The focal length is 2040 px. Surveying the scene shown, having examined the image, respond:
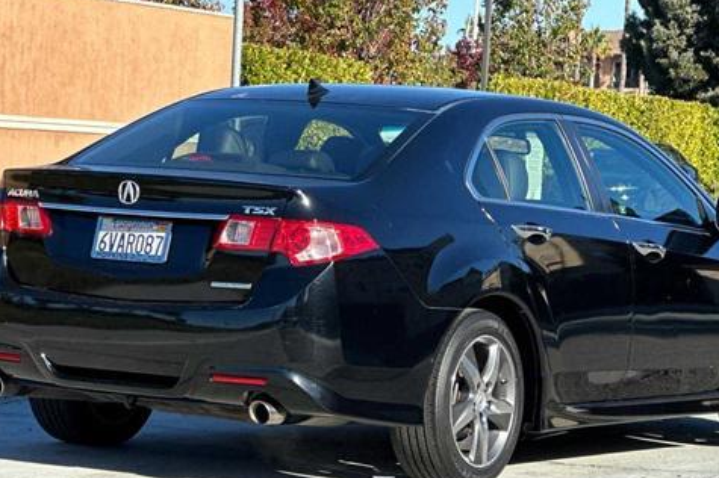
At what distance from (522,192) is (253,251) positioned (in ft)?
5.04

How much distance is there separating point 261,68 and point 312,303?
26.9 metres

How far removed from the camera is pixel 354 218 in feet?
24.7

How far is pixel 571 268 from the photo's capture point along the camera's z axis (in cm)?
843

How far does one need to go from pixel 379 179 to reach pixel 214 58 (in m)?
21.9

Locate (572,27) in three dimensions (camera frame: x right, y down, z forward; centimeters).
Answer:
(533, -527, 5093)

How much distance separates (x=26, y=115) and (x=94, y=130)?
4.67ft

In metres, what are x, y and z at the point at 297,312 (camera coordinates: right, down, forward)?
(-0.22, 0.26, 7.36)

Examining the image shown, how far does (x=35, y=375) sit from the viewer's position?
25.8ft

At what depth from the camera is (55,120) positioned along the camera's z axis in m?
26.7

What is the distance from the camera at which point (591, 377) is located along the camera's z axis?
8535mm

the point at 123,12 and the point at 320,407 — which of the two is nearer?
the point at 320,407

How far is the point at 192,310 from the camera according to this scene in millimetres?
7463

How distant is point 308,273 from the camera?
7380 mm

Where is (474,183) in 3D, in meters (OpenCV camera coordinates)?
(0.46, -0.22, 8.20)

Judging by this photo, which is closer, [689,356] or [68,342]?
[68,342]

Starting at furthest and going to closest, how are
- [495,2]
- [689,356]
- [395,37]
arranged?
[495,2] → [395,37] → [689,356]

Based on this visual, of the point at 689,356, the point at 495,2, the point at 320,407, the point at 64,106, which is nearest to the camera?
the point at 320,407

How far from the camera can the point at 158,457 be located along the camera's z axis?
8840 millimetres

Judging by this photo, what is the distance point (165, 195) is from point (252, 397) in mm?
821

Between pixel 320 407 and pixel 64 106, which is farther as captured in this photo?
pixel 64 106

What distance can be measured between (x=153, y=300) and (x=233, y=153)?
35.7 inches

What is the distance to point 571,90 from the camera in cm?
4155
